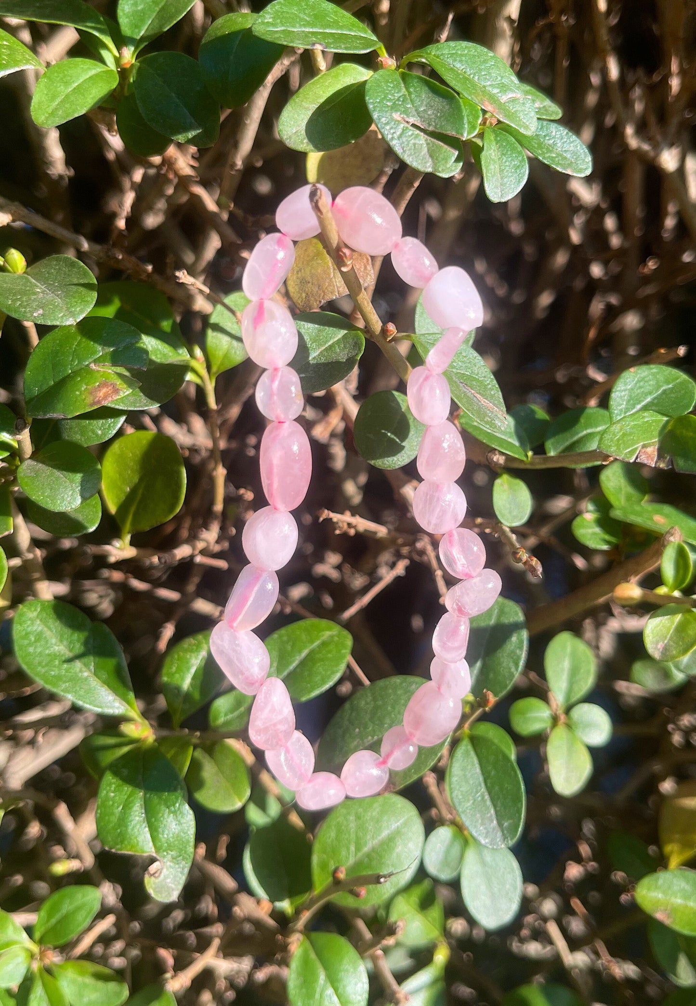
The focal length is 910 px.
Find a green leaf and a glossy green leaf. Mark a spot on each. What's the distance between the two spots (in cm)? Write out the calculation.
Green leaf: at (147, 817), depth ≈ 12.1 cm
Glossy green leaf: at (370, 846), depth ≈ 13.5 cm
Offset across the image ≈ 3.1 cm
Depth offset = 13.5 − 12.1 = 1.4 cm
Total distance = √(offset across the image² + depth offset²) = √(3.1² + 1.4²) = 3.4 cm
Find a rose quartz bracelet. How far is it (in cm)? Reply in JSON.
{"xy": [291, 487], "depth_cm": 11.6}
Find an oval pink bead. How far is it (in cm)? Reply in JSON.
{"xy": [285, 465], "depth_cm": 11.4}
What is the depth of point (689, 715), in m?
0.17
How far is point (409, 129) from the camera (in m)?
0.10
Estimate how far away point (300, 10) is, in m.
0.10
